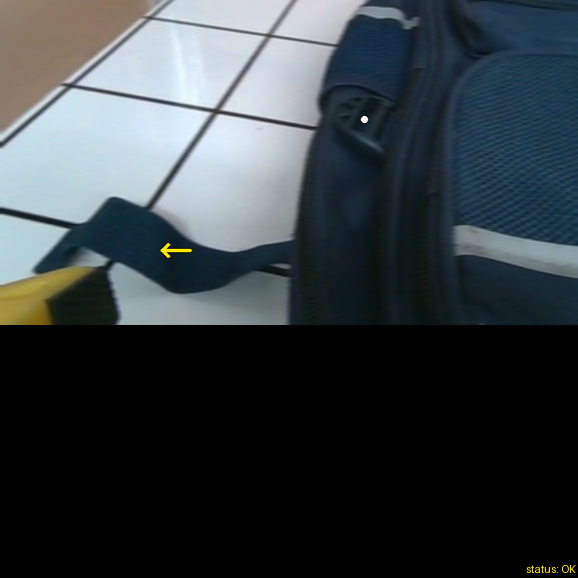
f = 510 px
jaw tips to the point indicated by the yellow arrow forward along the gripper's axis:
99 millimetres.
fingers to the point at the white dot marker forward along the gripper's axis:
124 millimetres.
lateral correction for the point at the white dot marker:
4 millimetres right.
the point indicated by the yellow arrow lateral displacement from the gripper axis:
84 millimetres left.
